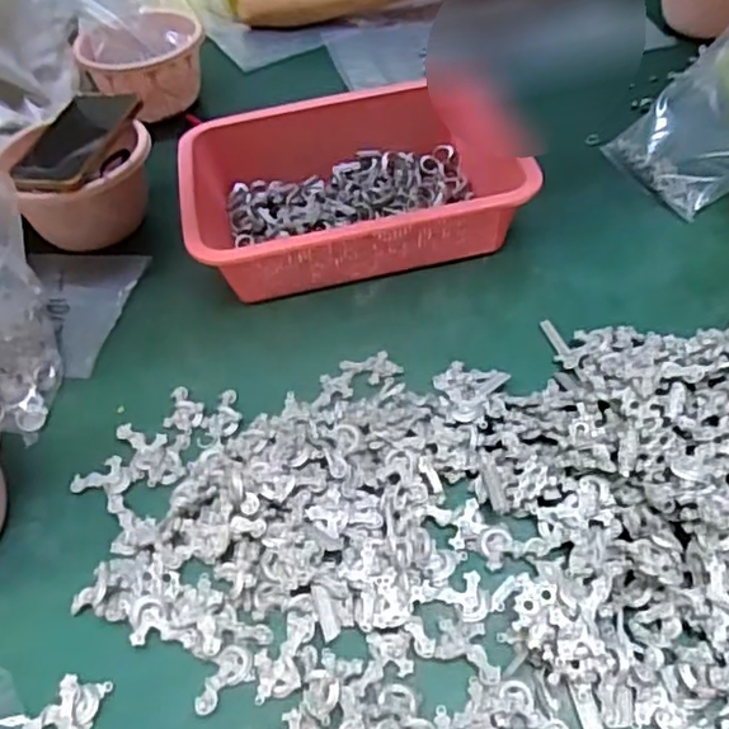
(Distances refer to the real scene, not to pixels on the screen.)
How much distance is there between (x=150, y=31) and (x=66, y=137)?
0.19 metres

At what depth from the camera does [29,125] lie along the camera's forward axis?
78.4 centimetres

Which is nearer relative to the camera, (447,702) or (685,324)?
(447,702)

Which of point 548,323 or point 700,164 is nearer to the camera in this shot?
point 548,323

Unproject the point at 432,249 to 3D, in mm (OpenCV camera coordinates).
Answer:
(61, -104, 690)

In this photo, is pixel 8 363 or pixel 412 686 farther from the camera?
pixel 8 363

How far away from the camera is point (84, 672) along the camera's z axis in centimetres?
45.7

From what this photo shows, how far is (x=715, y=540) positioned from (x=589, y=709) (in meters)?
0.12

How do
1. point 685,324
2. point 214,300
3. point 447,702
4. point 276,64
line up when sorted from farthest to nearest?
point 276,64
point 214,300
point 685,324
point 447,702

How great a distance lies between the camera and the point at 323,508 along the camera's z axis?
499mm

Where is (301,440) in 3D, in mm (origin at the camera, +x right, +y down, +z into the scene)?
(-44, 53, 531)

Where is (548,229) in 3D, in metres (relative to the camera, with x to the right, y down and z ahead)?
(0.171, -0.126, 0.711)

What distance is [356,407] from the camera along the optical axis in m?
0.57

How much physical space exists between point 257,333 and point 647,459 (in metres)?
0.33

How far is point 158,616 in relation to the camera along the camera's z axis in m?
0.47

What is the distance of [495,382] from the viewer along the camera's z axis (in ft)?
1.90

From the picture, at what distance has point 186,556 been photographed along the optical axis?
0.50m

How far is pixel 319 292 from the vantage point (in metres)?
0.68

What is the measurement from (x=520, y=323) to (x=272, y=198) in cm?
28.4

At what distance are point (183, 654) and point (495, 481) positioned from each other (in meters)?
0.22

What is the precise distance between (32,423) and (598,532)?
431mm

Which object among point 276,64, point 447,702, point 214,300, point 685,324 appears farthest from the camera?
point 276,64

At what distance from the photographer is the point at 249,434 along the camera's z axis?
0.56 metres
